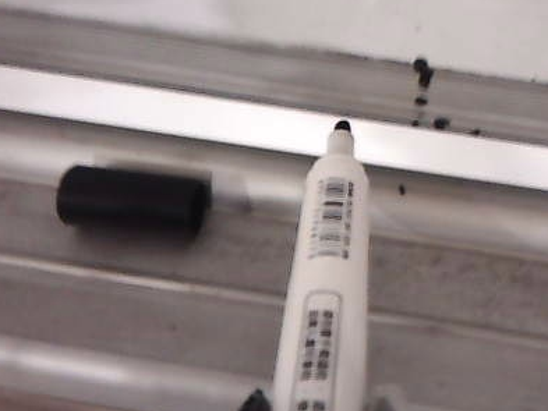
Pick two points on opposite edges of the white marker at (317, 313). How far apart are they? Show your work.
Real size ~ 1.4 cm
Endpoints: (284, 311), (365, 317)
Size in the image = sqrt((365 - 284)**2 + (317 - 311)**2) = 81 px
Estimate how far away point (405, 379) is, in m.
0.134
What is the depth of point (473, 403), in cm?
13.2
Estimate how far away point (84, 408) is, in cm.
13.1
